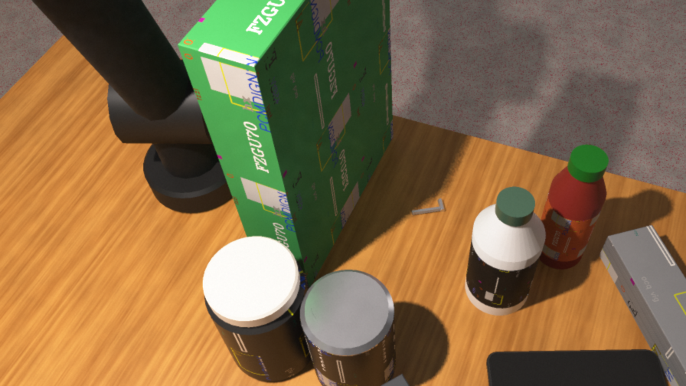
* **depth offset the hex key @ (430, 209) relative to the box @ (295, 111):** 19.9 cm
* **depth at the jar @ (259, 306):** 50.9 cm
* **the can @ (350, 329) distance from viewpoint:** 50.8 cm
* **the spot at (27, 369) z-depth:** 62.9 cm
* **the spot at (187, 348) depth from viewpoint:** 62.8 cm
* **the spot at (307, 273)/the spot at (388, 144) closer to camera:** the spot at (307, 273)
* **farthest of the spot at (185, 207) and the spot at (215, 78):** the spot at (185, 207)
